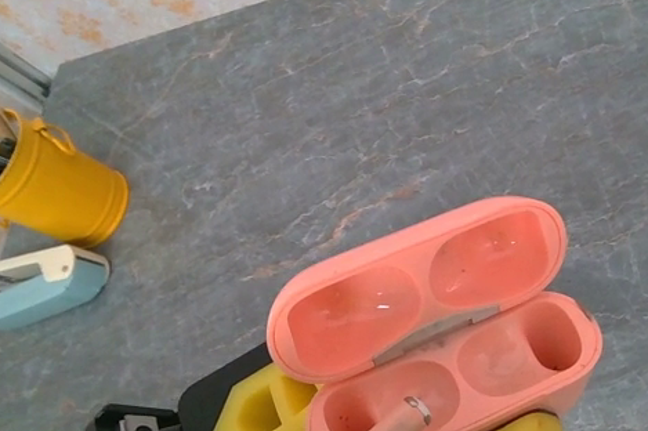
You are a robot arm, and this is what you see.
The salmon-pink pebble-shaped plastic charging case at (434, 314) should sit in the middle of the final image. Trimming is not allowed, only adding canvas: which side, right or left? right
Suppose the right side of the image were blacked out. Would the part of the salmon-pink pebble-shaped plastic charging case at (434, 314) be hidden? yes
